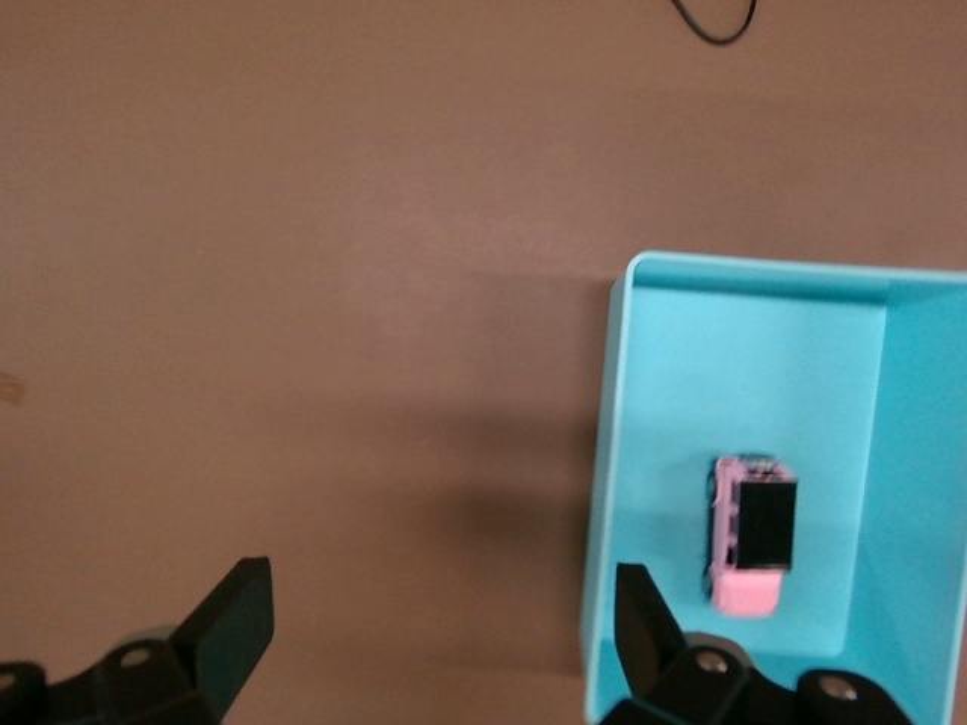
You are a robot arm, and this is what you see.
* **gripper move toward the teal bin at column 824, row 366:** right by 28.4 centimeters / up by 2.3 centimeters / forward by 30.3 centimeters
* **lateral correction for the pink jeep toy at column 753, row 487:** right by 20.7 centimeters
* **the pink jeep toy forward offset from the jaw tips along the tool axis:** 25.3 centimeters
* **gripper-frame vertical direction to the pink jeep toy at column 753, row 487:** down
